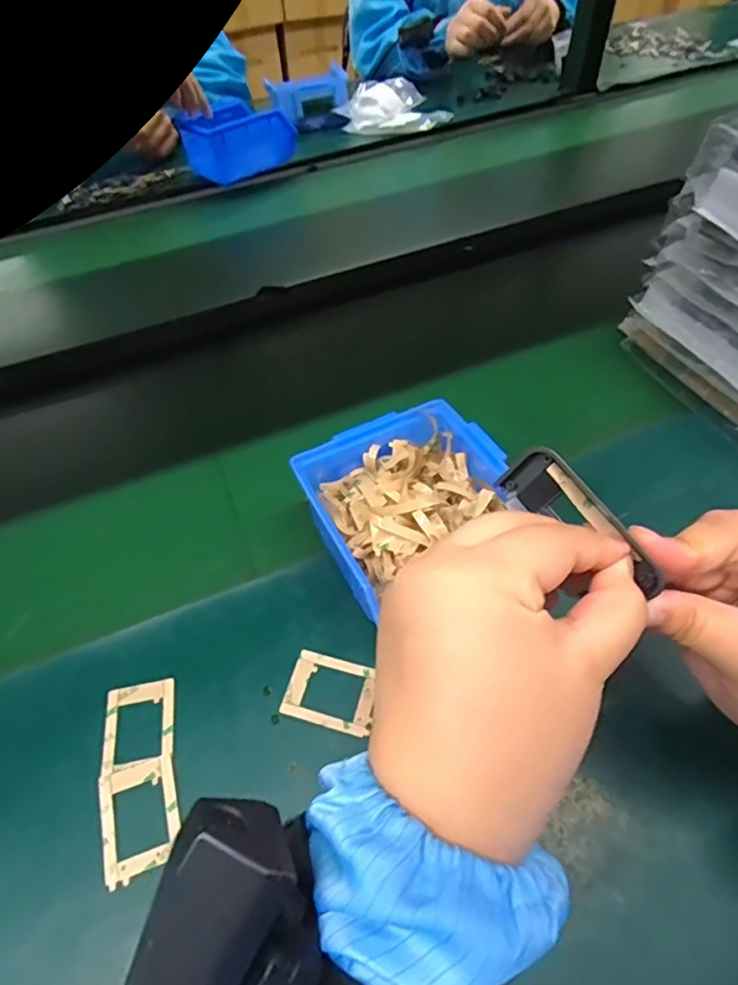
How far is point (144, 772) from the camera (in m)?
0.312
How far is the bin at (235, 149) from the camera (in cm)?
79.9
